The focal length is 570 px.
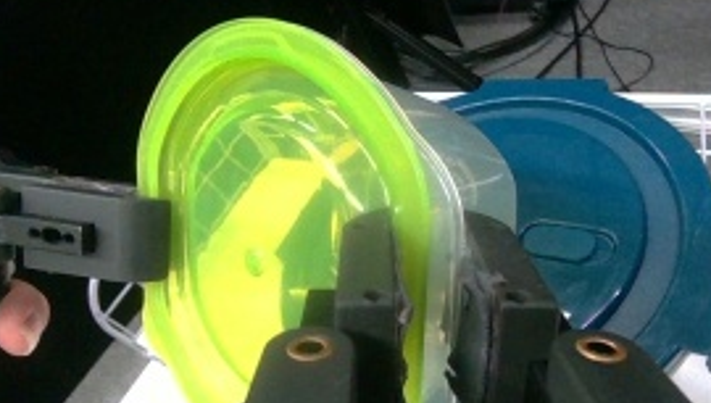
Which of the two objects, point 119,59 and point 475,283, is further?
point 119,59

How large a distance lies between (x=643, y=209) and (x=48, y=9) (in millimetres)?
1188

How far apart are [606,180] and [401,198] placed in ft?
0.358

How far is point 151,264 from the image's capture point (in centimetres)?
16.1

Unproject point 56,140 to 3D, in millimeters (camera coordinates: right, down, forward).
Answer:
(-584, -117, 1133)

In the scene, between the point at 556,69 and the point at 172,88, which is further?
the point at 556,69

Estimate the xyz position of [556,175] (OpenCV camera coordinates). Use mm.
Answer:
(69, -9, 196)

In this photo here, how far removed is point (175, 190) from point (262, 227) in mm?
35

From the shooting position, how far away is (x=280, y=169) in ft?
0.461

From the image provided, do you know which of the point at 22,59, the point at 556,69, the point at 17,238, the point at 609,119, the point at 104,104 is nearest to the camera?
the point at 17,238

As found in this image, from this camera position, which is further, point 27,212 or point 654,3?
point 654,3

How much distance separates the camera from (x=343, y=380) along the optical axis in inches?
2.52

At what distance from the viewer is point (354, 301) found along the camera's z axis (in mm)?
76

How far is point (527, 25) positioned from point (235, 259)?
6.044ft

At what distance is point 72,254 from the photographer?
15.6cm

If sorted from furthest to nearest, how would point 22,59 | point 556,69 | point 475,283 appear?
point 556,69
point 22,59
point 475,283

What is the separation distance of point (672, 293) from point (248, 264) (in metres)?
0.115

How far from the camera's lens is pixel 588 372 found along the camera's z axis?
0.065 metres

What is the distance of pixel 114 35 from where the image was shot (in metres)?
1.206

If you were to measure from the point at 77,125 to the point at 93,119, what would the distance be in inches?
1.40

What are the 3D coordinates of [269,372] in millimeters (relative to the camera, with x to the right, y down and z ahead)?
(-10, 20, 66)

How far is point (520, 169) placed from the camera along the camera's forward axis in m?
0.204

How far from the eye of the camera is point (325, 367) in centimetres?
6.7
